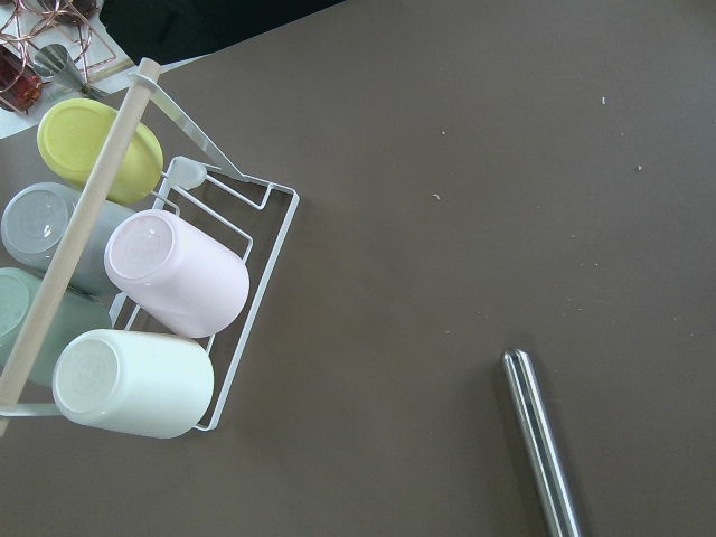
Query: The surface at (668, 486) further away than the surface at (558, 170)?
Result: No.
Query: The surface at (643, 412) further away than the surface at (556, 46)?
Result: No.
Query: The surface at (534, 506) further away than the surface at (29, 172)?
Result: No.
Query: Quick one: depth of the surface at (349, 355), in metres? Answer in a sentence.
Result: I'd say 0.453 m.
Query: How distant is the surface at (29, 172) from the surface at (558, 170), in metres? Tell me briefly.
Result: Just about 0.528 m.
